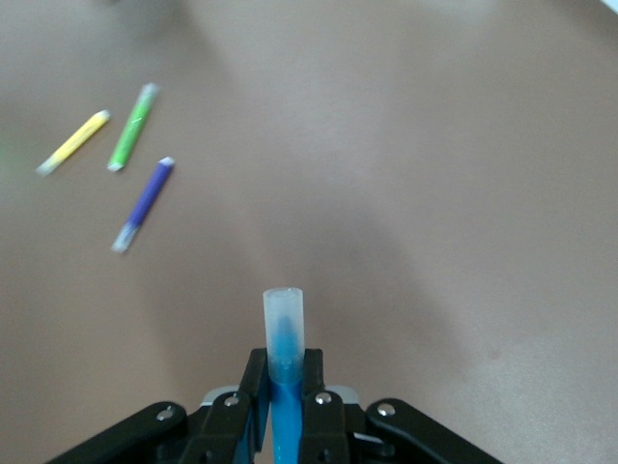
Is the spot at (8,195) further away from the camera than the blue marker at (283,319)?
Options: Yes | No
Yes
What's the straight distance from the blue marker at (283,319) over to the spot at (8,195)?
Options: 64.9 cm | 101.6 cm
64.9 cm
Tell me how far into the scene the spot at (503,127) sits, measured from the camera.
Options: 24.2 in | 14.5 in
14.5 in
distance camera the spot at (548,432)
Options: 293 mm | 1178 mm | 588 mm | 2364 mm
293 mm
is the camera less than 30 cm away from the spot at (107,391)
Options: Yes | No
No
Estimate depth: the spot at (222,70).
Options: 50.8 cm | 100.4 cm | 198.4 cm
50.8 cm
